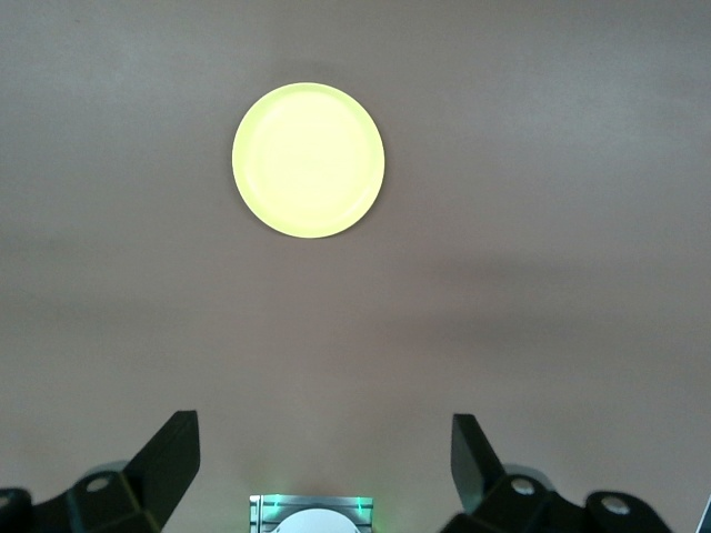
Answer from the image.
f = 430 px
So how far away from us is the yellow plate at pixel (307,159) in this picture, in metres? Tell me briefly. It's roughly 0.536 m from the lens.
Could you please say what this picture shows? It shows a round, pale yellow plate-like object on a plain greyish surface, with black gripper parts at the bottom edge.
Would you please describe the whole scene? A plain, smooth greyish surface fills most of the view, with a single bright, pale yellow disc resting on it in the upper part. Dark gripper fingers reach in from the lower left and lower right corners. Between them, at the bottom edge, is a partly visible object with a white rounded top and a greenish glow.
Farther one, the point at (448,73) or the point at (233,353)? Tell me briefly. The point at (233,353) is deeper.
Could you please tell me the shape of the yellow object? Round, like a disc.
